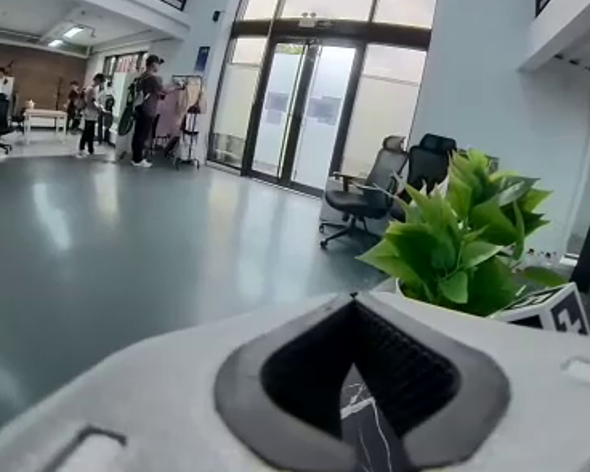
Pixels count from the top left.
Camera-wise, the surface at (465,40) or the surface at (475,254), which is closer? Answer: surface at (475,254)
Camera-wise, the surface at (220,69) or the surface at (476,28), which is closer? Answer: surface at (476,28)
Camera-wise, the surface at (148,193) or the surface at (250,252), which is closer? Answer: surface at (250,252)
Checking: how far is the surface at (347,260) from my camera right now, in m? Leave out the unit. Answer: 2.13
